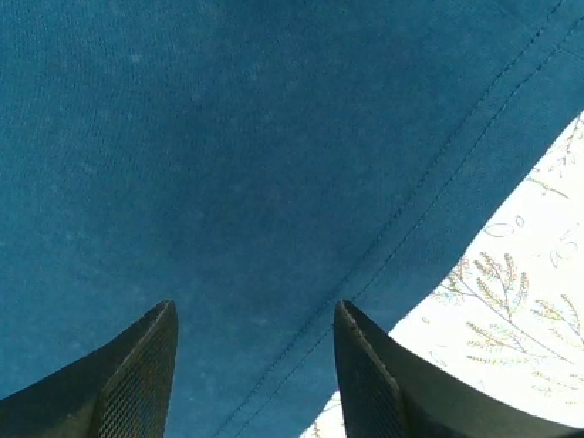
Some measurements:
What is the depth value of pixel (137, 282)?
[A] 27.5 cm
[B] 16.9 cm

[B]

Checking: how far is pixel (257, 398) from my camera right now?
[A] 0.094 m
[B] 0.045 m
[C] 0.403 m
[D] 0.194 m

[D]

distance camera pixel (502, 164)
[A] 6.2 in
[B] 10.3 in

[A]

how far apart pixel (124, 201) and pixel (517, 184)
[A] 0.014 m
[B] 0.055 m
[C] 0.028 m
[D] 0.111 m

[D]

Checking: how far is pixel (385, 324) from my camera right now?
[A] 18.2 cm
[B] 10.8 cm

[A]

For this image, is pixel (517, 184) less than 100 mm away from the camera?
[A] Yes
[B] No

[B]

